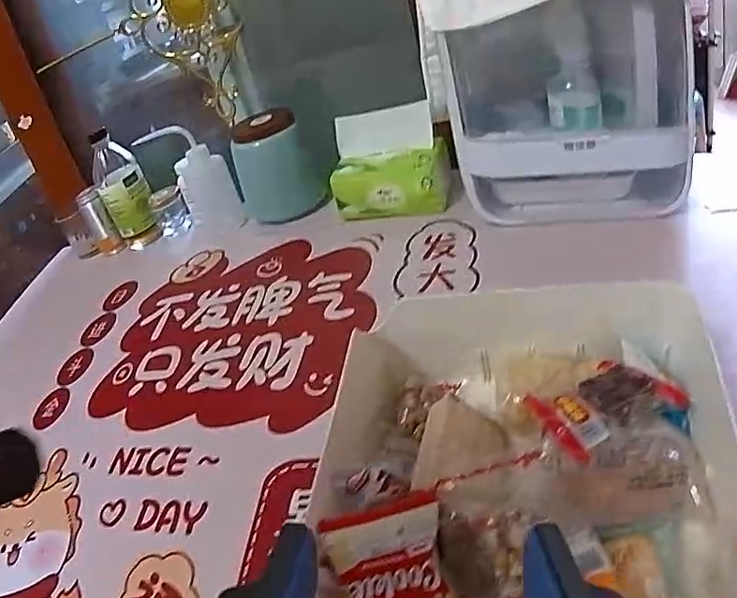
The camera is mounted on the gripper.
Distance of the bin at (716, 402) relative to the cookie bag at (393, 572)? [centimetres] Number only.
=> 21.1
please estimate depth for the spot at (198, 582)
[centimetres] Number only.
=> 36.9
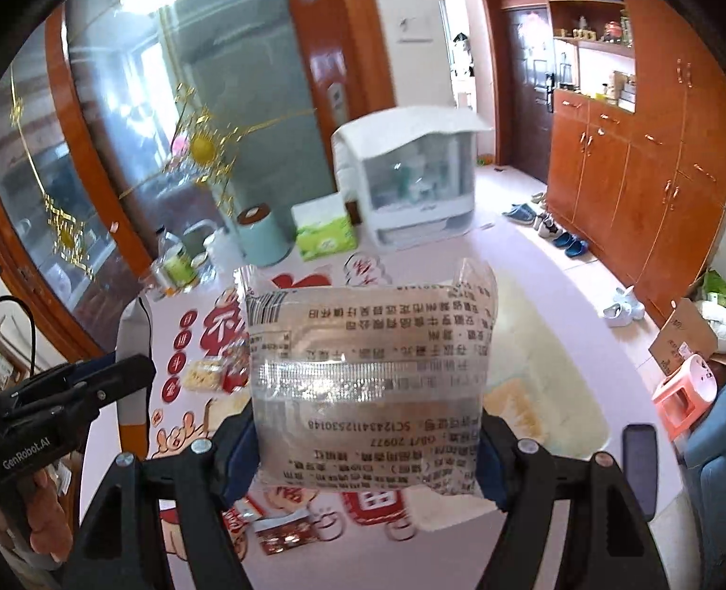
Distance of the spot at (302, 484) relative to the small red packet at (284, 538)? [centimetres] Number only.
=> 30.6
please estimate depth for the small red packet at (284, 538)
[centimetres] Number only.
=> 25.4
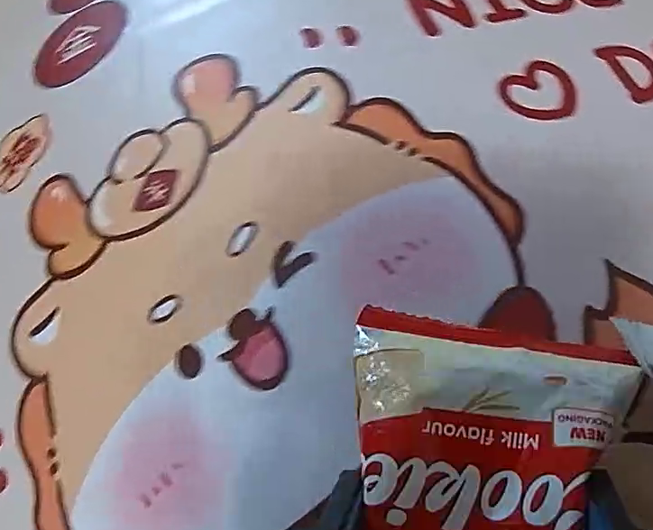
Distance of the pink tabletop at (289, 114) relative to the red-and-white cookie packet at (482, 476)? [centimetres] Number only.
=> 13.8
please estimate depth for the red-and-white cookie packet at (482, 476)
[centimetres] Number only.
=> 10.1
